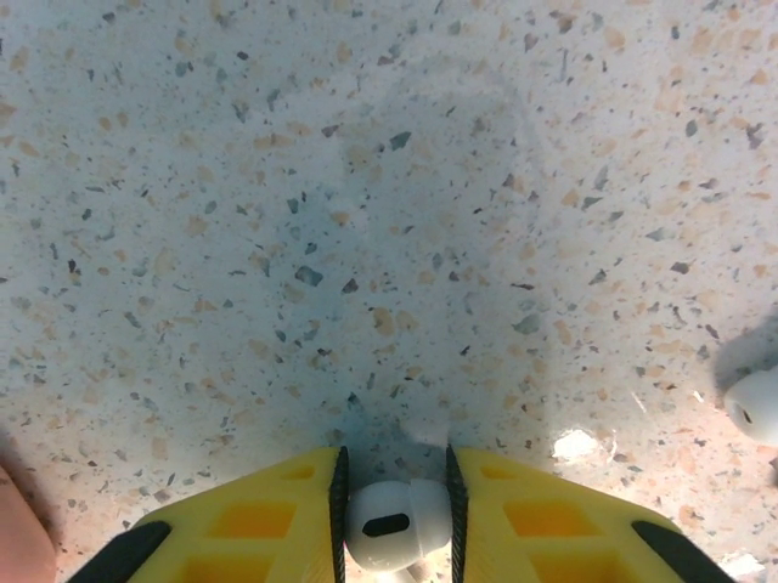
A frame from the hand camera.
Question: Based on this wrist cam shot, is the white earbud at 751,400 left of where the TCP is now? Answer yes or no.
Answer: no

